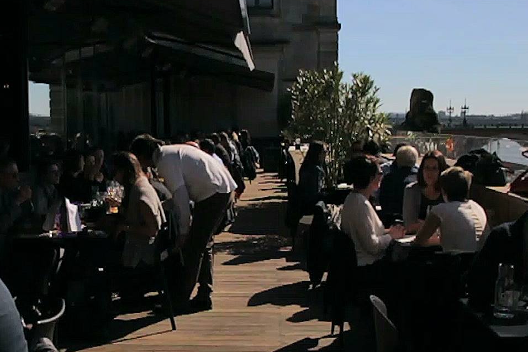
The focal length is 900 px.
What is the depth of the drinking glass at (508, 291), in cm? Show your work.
Edge pixels: (509, 264), (505, 318)
Actual size ~ 25.5 cm
Size in the image = sqrt((509 - 505)**2 + (318 - 264)**2) = 54 px
Distance from the camera = focal length * actual size / size in the image = 900 * 25.5 / 54 = 425.0 cm
